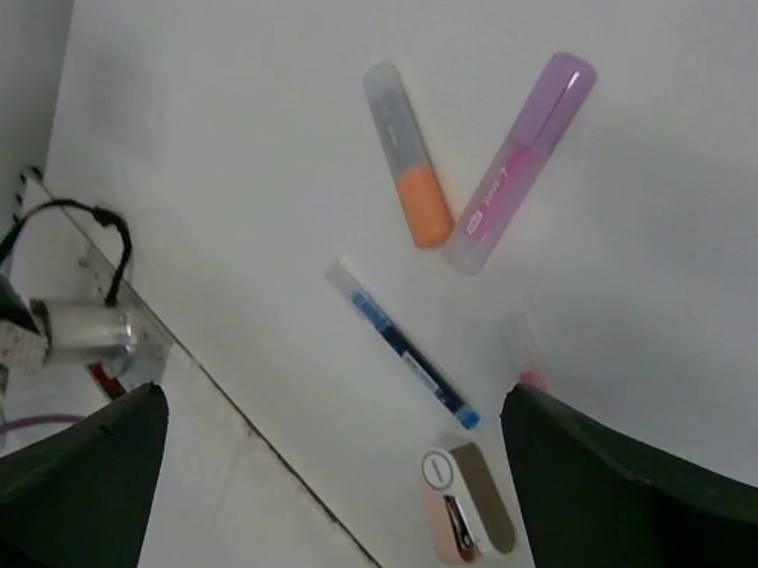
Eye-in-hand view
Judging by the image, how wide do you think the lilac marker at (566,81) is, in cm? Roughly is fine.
Approx. 2 centimetres.
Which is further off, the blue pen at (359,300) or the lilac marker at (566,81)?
The blue pen.
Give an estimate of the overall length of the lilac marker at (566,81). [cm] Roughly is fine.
Approx. 12 centimetres.
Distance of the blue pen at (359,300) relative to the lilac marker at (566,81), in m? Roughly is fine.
Approx. 0.17 metres.
